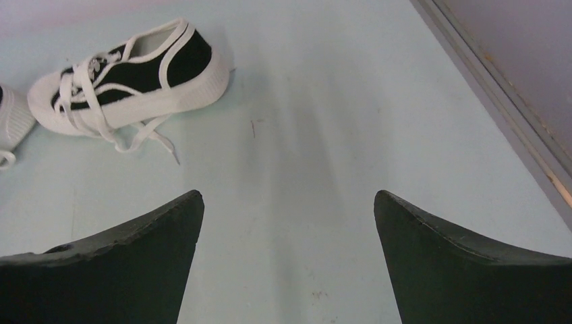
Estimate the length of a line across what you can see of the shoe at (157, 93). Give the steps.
Actual size ≈ 19.9 cm
Endpoints: (67, 134), (225, 63)
Size in pixels = sqrt((225 - 67)^2 + (134 - 63)^2) = 173 px
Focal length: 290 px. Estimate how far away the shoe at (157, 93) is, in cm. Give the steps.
Distance = focal length * actual size / size in pixels = 290 * 19.9 / 173 = 33.4 cm
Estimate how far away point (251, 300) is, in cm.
23.2
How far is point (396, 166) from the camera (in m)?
0.277
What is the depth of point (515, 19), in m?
0.320
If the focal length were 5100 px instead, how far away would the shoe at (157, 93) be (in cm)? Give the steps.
Distance = focal length * actual size / size in pixels = 5100 * 19.9 / 173 = 586.6 cm
